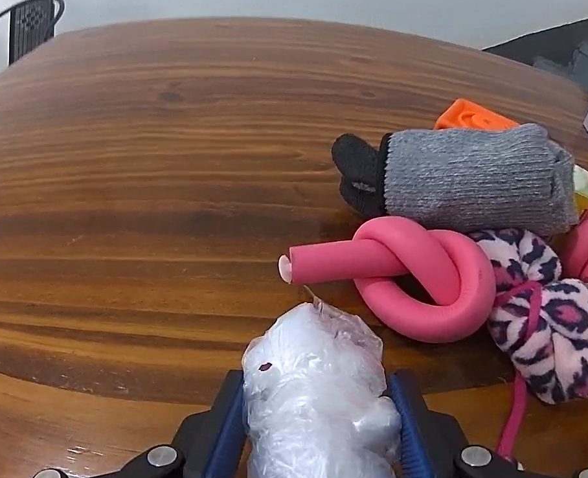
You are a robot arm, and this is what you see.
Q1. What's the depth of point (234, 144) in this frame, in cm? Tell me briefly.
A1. From the lens, point (234, 144) is about 25.9 cm away.

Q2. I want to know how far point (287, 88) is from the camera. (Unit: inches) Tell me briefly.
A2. The range from the camera to point (287, 88) is 13.3 in.

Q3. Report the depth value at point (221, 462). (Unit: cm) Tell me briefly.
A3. The distance between the lens and point (221, 462) is 7.6 cm.

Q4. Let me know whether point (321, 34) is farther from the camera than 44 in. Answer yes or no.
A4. no

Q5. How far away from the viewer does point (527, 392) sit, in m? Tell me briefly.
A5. The distance between the lens and point (527, 392) is 0.135 m.

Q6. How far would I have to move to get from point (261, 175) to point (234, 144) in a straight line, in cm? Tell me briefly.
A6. The straight-line distance between point (261, 175) and point (234, 144) is 4.3 cm.

